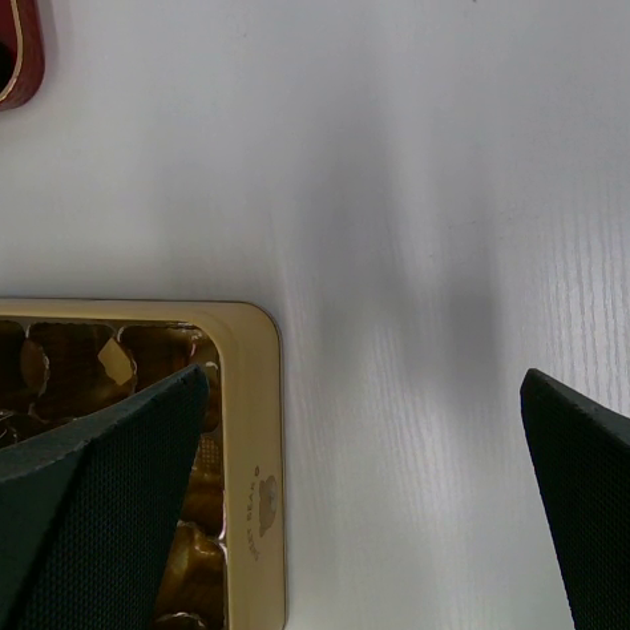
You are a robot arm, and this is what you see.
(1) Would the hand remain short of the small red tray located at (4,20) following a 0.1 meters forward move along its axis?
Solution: Yes.
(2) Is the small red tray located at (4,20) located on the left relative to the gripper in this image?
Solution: Yes.
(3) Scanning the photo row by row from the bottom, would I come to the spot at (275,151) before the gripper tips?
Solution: No.
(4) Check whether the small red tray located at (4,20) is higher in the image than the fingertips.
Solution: Yes.
